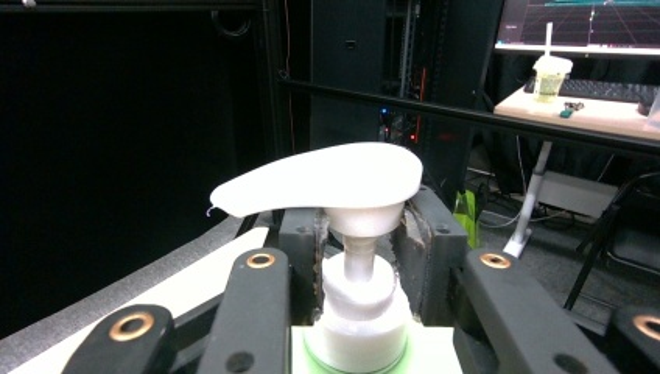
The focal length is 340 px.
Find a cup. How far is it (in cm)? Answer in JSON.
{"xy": [553, 66], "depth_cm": 102.2}
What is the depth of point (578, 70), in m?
1.333
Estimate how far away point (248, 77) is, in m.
1.458
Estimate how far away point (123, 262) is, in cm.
127.6
